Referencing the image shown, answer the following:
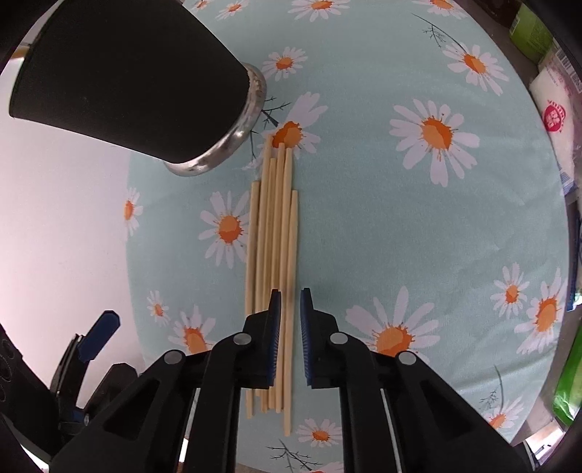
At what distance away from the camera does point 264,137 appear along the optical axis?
14.5 cm

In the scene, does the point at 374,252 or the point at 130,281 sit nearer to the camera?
the point at 374,252

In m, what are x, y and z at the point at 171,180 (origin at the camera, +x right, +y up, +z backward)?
(-0.106, 0.055, -0.177)

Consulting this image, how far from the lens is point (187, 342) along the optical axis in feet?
0.566

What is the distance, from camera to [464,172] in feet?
0.328

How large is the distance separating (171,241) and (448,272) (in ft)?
0.685

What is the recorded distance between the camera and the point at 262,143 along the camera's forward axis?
14.5 cm

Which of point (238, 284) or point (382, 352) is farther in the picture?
point (238, 284)

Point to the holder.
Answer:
(126, 81)

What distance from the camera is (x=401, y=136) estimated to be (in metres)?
0.114

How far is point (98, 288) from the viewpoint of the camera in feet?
1.220

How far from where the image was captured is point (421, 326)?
0.363ft

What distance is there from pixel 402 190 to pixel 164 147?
0.157m

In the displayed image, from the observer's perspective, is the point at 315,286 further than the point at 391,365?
Yes

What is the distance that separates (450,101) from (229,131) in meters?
0.160

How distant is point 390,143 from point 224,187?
4.62 inches

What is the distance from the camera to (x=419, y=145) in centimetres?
11.0

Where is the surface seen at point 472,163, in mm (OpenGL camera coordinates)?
(115, 49, -97)
